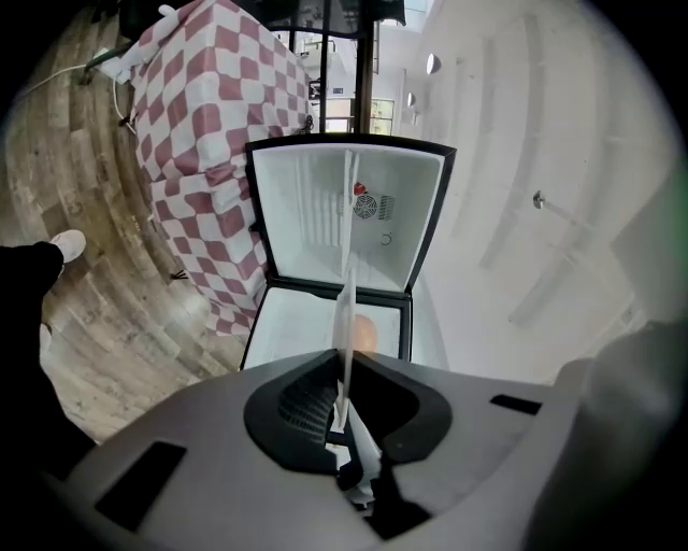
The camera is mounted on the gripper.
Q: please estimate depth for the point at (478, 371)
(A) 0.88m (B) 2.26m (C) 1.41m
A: (C)
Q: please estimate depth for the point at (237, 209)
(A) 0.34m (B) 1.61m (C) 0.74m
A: (A)
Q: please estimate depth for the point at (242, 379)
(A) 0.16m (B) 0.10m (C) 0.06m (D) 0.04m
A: (C)
